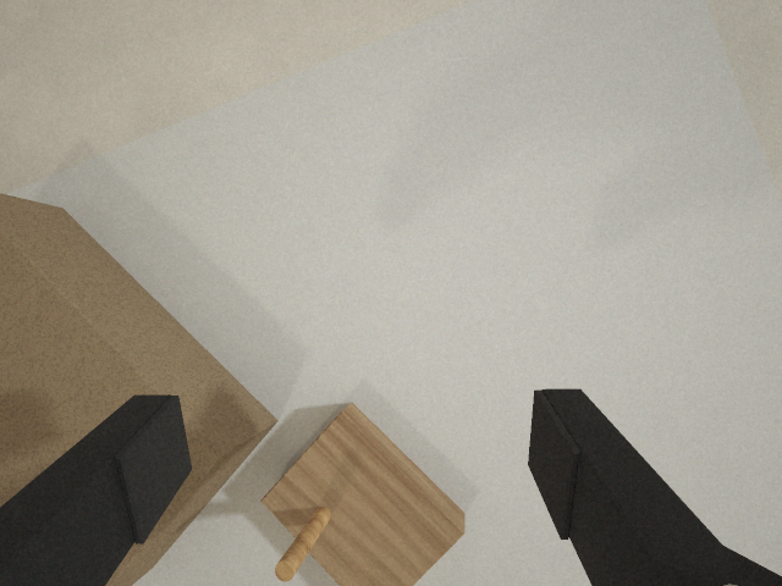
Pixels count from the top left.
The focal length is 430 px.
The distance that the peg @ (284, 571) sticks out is 4.1 cm.
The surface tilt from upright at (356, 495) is 90°.
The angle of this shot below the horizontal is 80°.
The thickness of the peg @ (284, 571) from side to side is 0.7 cm.
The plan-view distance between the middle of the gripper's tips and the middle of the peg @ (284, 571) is 7.2 cm.
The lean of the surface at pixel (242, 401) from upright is 0°.
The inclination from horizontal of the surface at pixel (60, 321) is 0°.
